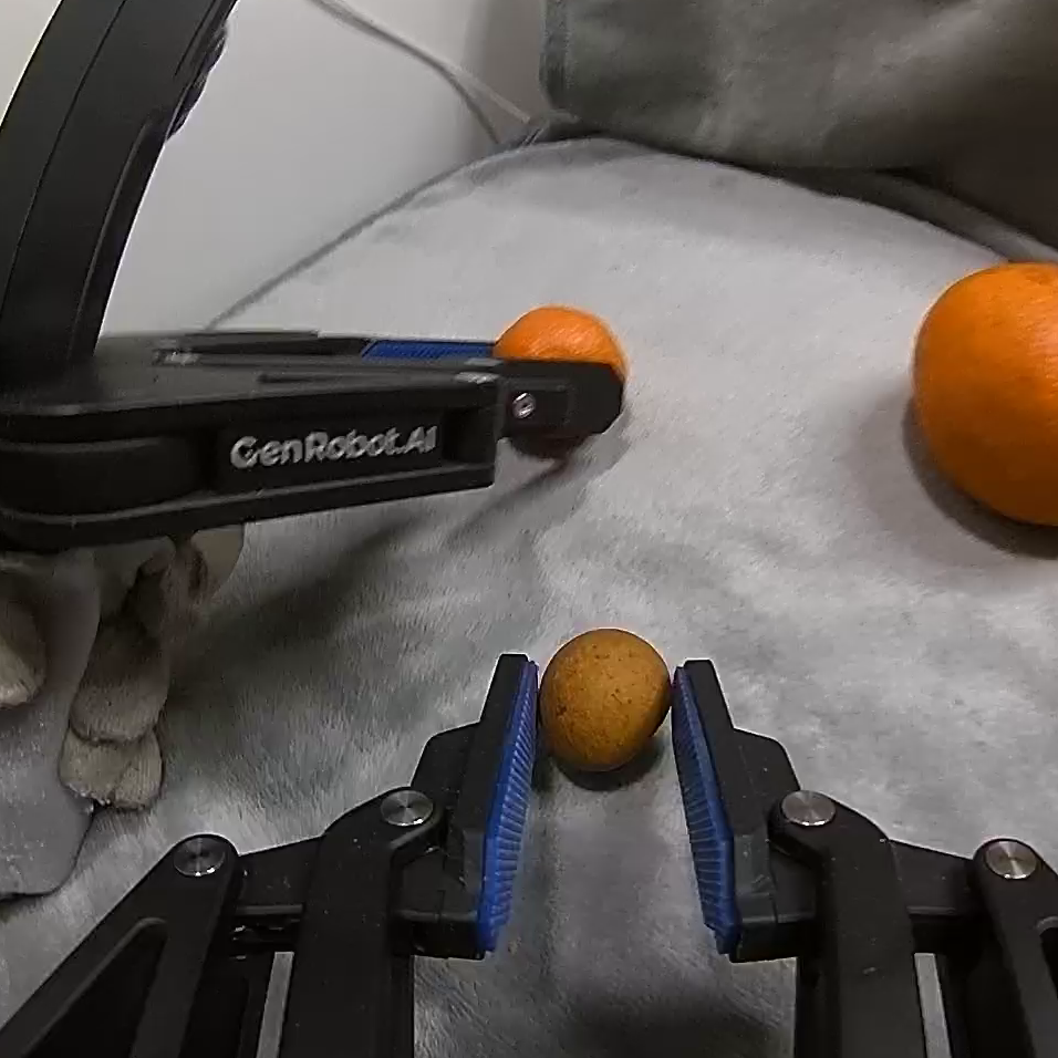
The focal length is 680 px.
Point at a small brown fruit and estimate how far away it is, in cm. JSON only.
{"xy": [604, 699], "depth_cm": 11.7}
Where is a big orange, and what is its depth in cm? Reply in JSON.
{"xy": [1041, 392], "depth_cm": 12.2}
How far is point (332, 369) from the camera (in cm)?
10.4
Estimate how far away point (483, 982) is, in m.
0.101
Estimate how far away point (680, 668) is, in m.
0.120
